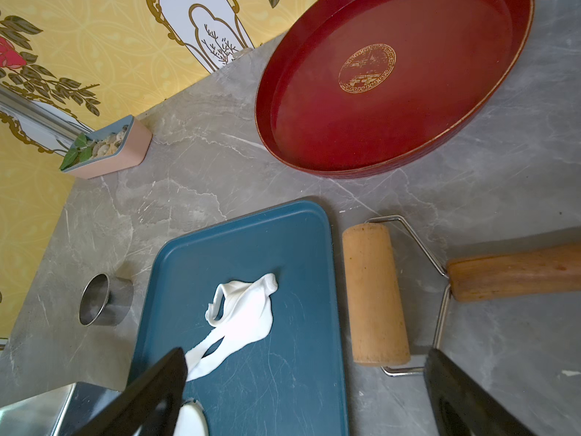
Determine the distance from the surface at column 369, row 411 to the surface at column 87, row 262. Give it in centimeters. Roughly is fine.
The surface at column 369, row 411 and the surface at column 87, row 262 are 55 cm apart.
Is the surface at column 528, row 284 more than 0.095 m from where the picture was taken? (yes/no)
yes
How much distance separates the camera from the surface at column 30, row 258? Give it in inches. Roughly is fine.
Relative to the camera, the surface at column 30, row 258 sits at a depth of 25 in.
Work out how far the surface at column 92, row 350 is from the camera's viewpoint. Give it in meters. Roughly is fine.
The distance between the lens and the surface at column 92, row 350 is 0.39 m.
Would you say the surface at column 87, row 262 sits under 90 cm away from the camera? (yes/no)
yes
